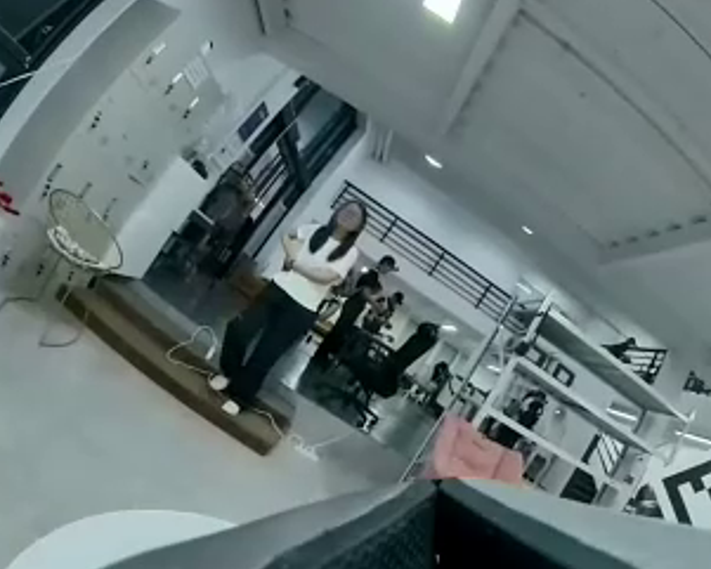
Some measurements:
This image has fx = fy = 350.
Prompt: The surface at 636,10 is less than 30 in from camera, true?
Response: no

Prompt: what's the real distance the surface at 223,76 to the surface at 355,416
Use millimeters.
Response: roughly 3400 mm

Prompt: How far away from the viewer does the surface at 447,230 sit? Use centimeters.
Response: roughly 613.4 cm

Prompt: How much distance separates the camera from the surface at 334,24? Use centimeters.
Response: roughly 284.2 cm

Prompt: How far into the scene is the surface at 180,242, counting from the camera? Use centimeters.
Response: roughly 417.0 cm

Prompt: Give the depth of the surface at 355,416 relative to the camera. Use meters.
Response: roughly 3.101 m

